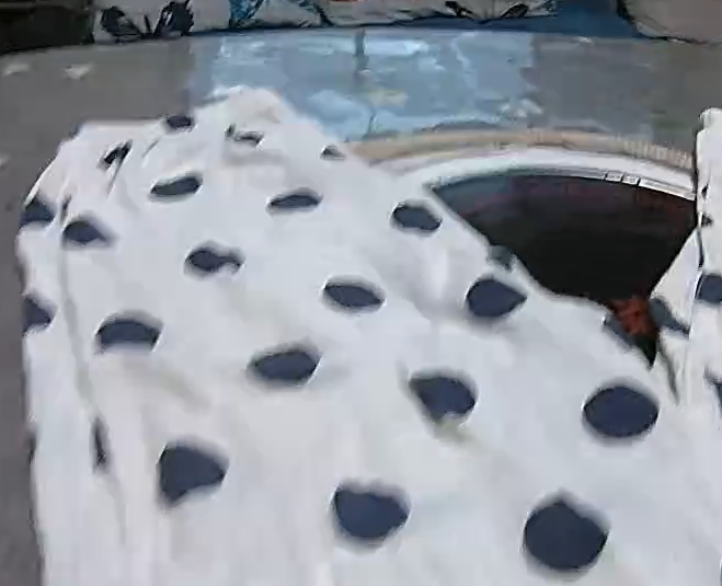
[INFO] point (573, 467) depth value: 205 millimetres.
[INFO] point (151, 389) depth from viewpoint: 230 millimetres.
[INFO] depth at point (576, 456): 209 millimetres.
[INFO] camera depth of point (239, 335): 261 millimetres.
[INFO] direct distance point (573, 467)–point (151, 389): 121 millimetres.
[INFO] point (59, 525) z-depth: 187 millimetres.
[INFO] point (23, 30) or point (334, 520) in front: Point (334, 520).
